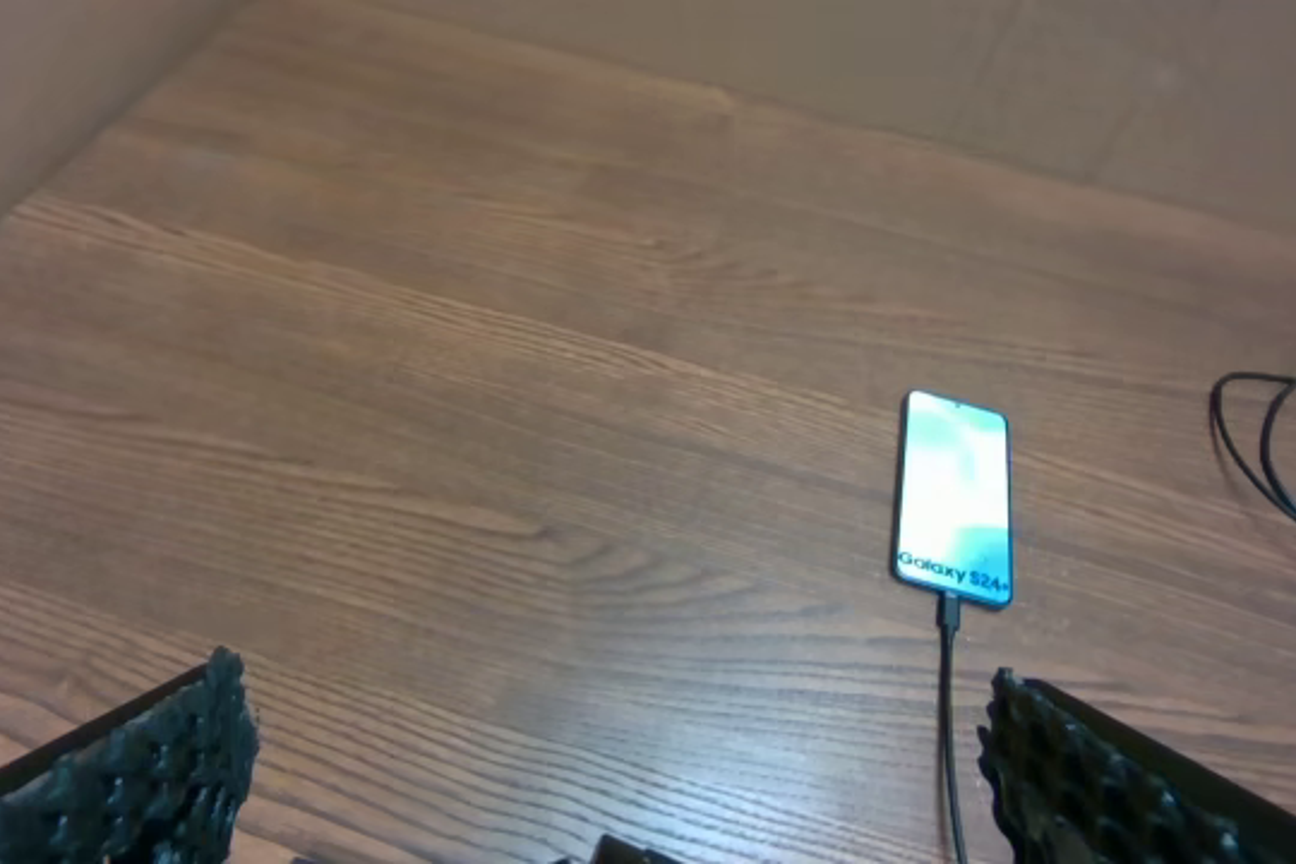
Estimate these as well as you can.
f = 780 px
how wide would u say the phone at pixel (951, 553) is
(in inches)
3.1 inches
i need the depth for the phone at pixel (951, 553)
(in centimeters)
49.8 centimeters
